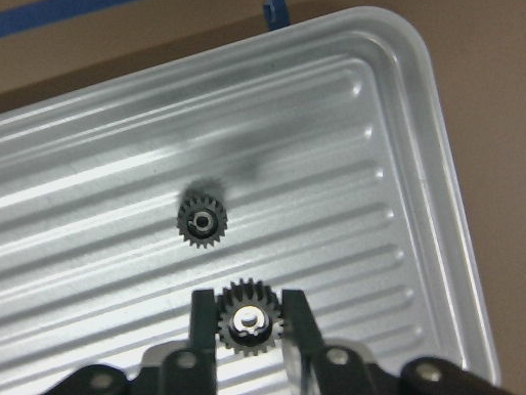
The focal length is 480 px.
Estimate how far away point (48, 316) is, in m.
0.209
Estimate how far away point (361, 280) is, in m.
0.214
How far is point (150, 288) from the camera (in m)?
0.210
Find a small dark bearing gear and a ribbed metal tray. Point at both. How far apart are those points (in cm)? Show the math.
Small dark bearing gear: pixel (248, 305), depth: about 15.7 cm
Ribbed metal tray: pixel (39, 262), depth: about 20.6 cm
Offset in the image plane: about 8.7 cm
Depth offset = 20.6 - 15.7 = 4.9 cm
Distance = sqrt(offset in the image plane^2 + depth offset^2) = sqrt(8.7^2 + 4.9^2) = 10.0 cm
